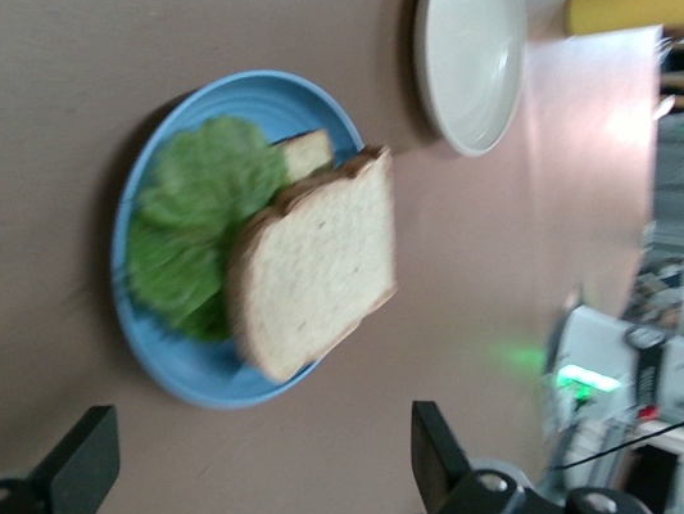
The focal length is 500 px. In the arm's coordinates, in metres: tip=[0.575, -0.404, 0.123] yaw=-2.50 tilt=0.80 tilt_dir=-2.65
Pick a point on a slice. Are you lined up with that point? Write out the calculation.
Slice: pixel (311, 269)
Going straight down, the gripper lands at: (94, 313)
Error right in the image ≈ 0.106 m
Error up in the image ≈ 0.010 m
Image right, in the arm's axes = (cos(yaw), sin(yaw)) = (cos(-2.50), sin(-2.50)) = (-0.801, -0.598)
Image up, in the arm's axes = (-sin(yaw), cos(yaw)) = (0.598, -0.801)
Move = error right × image right + error up × image up = 0.106 × (-0.801, -0.598) + 0.010 × (0.598, -0.801) = (-0.079, -0.071) m
New position = tip + move = (0.575, -0.404) + (-0.079, -0.071) = (0.496, -0.475) m
Length of the move = √((-0.079)² + (-0.071)²) = 0.106 m
Lined up (within 0.02 m)? 0.106 ≥ 0.02, so no
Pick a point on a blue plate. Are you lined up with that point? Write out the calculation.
Blue plate: pixel (205, 374)
Going straight down, the gripper lands at: (94, 313)
Error right in the image ≈ 0.058 m
Error up in the image ≈ -0.053 m
Image right, in the arm's axes = (cos(yaw), sin(yaw)) = (cos(-2.50), sin(-2.50)) = (-0.801, -0.598)
Image up, in the arm's axes = (-sin(yaw), cos(yaw)) = (0.598, -0.801)
Move = error right × image right + error up × image up = 0.058 × (-0.801, -0.598) + (-0.053) × (0.598, -0.801) = (-0.078, 0.008) m
New position = tip + move = (0.575, -0.404) + (-0.078, 0.008) = (0.497, -0.396) m
Length of the move = √((-0.078)² + 0.008²) = 0.078 m
Lined up (within 0.02 m)? 0.078 ≥ 0.02, so no
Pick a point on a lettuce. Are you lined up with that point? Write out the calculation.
Lettuce: pixel (216, 172)
Going straight down, the gripper lands at: (94, 313)
Error right in the image ≈ 0.057 m
Error up in the image ≈ 0.070 m
Image right, in the arm's axes = (cos(yaw), sin(yaw)) = (cos(-2.50), sin(-2.50)) = (-0.801, -0.598)
Image up, in the arm's axes = (-sin(yaw), cos(yaw)) = (0.598, -0.801)
Move = error right × image right + error up × image up = 0.057 × (-0.801, -0.598) + 0.070 × (0.598, -0.801) = (-0.004, -0.090) m
New position = tip + move = (0.575, -0.404) + (-0.004, -0.090) = (0.571, -0.494) m
Length of the move = √((-0.004)² + (-0.090)²) = 0.090 m
Lined up (within 0.02 m)? 0.090 ≥ 0.02, so no
